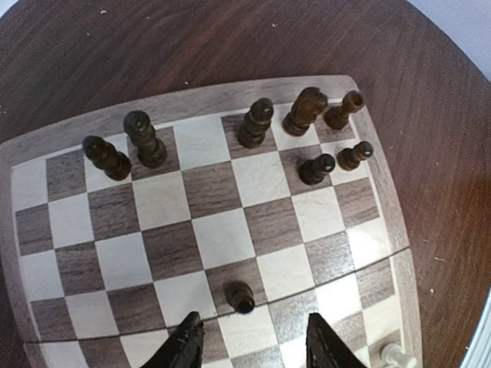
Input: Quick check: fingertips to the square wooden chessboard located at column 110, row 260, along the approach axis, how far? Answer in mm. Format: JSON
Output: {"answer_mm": 39}
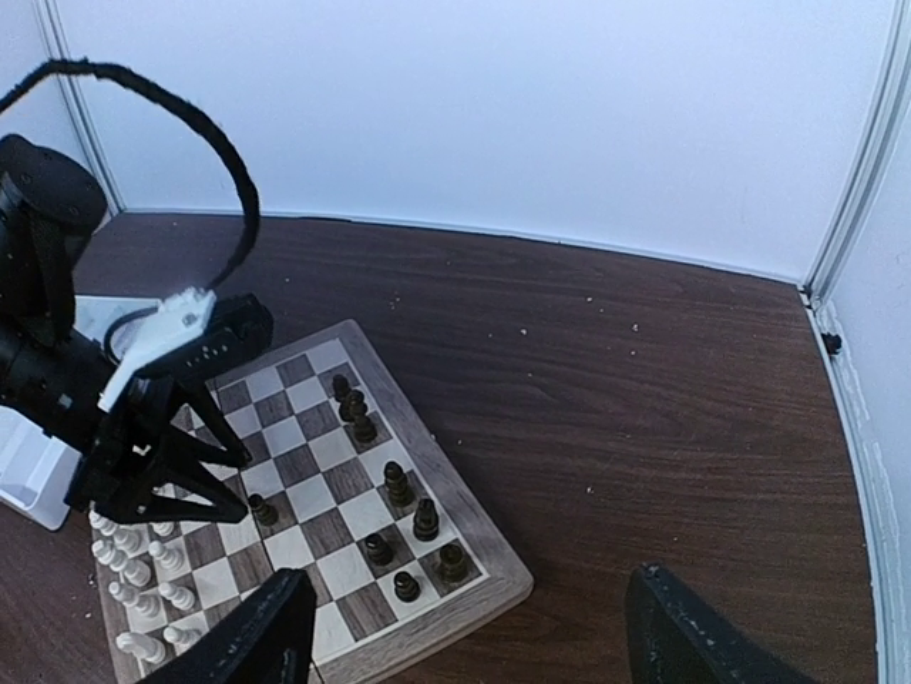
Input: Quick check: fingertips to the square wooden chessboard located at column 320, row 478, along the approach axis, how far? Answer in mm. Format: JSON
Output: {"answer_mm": 196}
